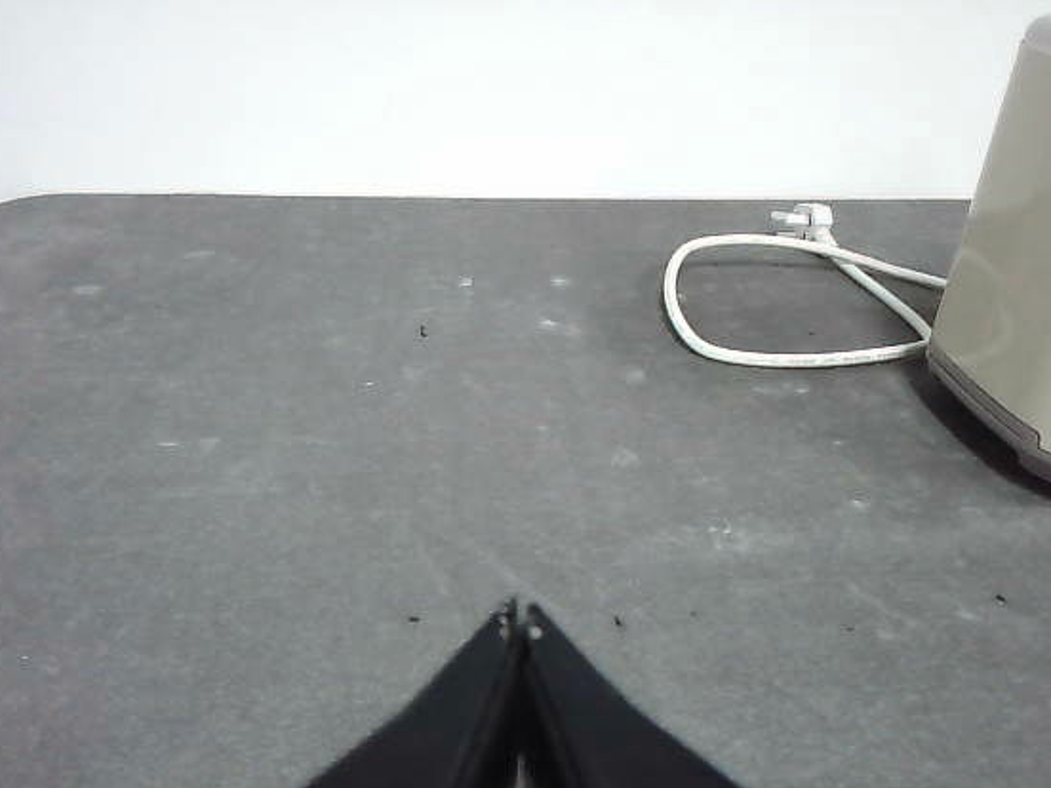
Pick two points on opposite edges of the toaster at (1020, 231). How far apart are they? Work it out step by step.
Actual span ≈ 18.1 cm
Edges: (1020, 48), (1020, 461)
Span in pixels = 461 - 48 = 413 px
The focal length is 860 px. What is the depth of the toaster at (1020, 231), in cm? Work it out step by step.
Distance = focal length × actual span / span in pixels = 860 × 18.1 / 413 = 37.7 cm
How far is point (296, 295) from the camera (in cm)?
55.4
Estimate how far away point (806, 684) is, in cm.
28.6
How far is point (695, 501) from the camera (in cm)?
37.3
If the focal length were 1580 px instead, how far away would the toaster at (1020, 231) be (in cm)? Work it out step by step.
Distance = focal length × actual span / span in pixels = 1580 × 18.1 / 413 = 69.2 cm
